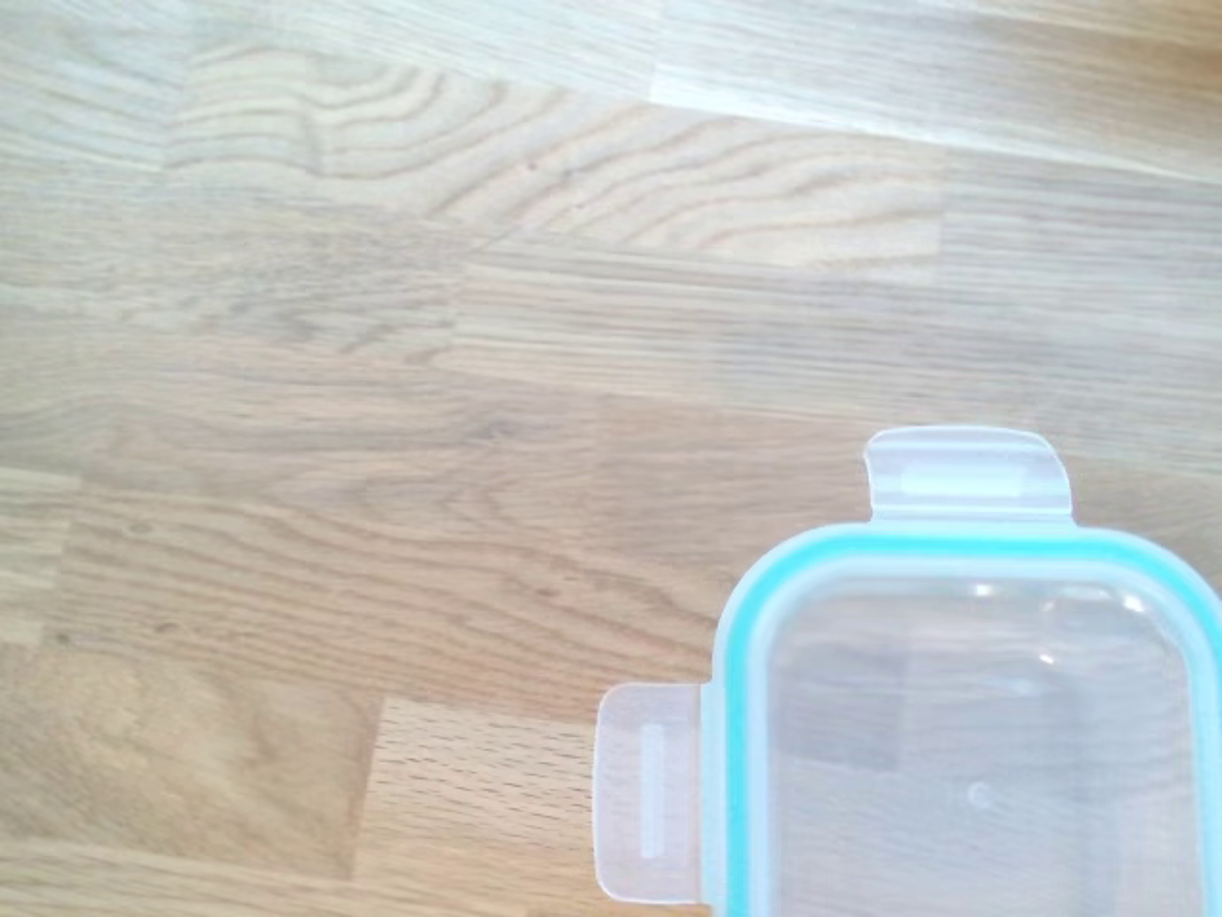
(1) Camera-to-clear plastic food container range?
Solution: 33.9 cm
